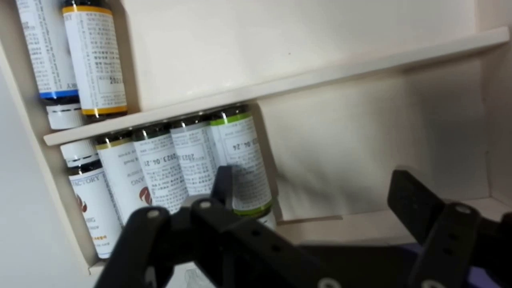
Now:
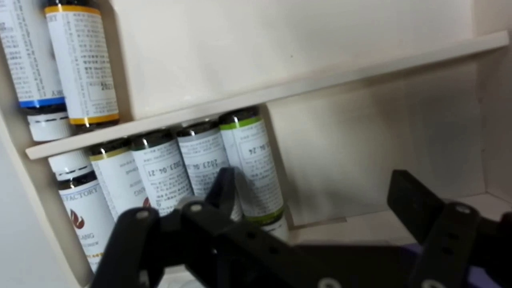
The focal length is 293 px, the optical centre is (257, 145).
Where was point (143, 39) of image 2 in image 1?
[150, 38]
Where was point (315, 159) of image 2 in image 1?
[308, 156]
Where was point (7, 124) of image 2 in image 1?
[28, 112]
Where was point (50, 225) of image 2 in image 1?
[62, 206]
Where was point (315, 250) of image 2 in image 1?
on the gripper
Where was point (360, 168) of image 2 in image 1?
[353, 167]
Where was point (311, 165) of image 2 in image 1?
[304, 162]
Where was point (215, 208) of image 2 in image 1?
on the gripper
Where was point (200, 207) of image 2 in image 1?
on the gripper
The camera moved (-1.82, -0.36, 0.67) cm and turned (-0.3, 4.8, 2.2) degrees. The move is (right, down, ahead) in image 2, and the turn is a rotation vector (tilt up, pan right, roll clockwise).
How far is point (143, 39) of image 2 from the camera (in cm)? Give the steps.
In image 1: (150, 38)
Lens distortion: small
Without the rotation = (150, 38) rotated by (0.3, -4.8, -2.2) degrees = (117, 37)
Disparity in x = 117 − 143 = -26 px
Pixels from centre = 117 − 257 = -140 px
Depth = (focal length × move right − pixels from centre × move ahead) / disparity = (293 × (-1.82) − (-140) × 0.67) / (-26) = (-533.26 − (-93.8)) / (-26) = -439.46 / (-26) = 16.9 cm
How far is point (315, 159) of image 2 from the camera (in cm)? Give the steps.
In image 1: (308, 156)
Lens distortion: small
Without the rotation = (308, 156) rotated by (0.3, -4.8, -2.2) degrees = (283, 153)
Disparity in x = 283 − 315 = -32 px
Pixels from centre = 283 − 257 = 26 px
Depth = (focal length × move right − pixels from centre × move ahead) / disparity = (293 × (-1.82) − 26 × 0.67) / (-32) = (-533.26 − 17.42) / (-32) = -550.68 / (-32) = 17.2 cm
